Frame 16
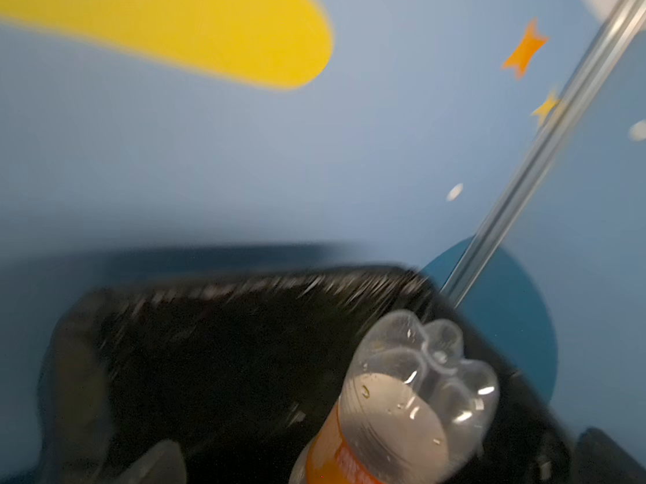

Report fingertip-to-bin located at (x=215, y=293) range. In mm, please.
Something like 205 mm.
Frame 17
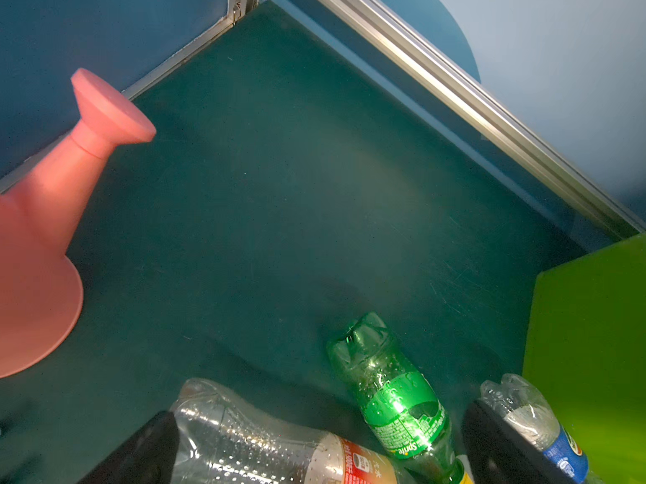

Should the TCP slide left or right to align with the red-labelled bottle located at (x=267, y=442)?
For the red-labelled bottle located at (x=267, y=442), it's left.
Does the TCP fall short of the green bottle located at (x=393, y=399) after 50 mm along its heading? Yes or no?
Yes
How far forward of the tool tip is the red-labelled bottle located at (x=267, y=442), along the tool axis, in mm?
About 61 mm, forward only.
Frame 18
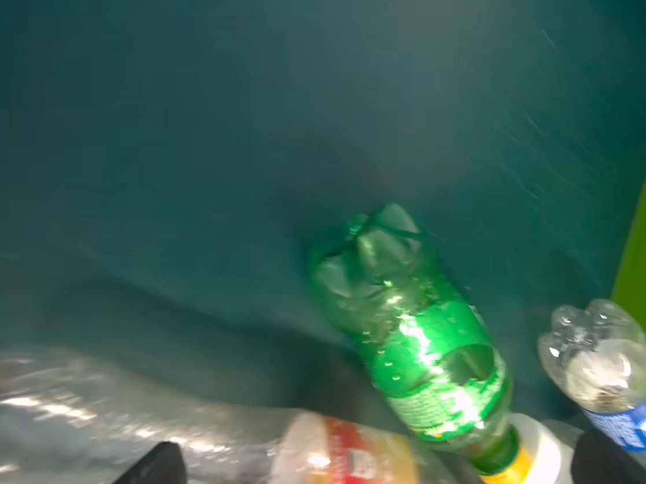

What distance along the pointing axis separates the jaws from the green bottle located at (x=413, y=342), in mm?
76 mm more.
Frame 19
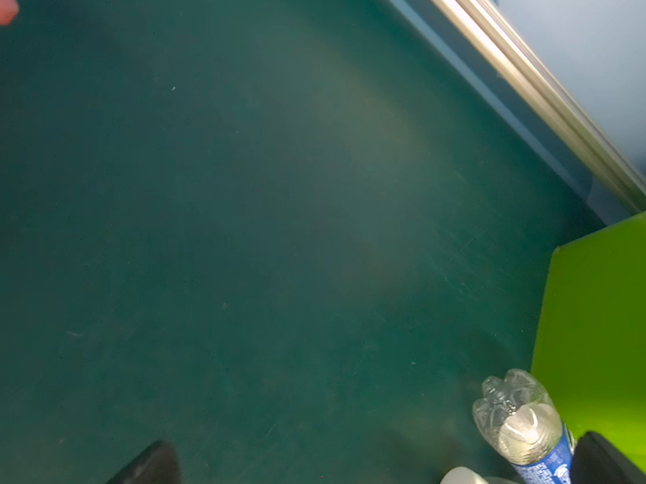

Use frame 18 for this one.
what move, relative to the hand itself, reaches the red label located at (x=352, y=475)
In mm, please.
The red label located at (x=352, y=475) is 7 mm to the left, 66 mm down and 37 mm forward.
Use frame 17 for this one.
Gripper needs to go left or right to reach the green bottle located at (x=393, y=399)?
My answer: right.
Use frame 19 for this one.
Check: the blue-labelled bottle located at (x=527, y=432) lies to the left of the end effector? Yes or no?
No
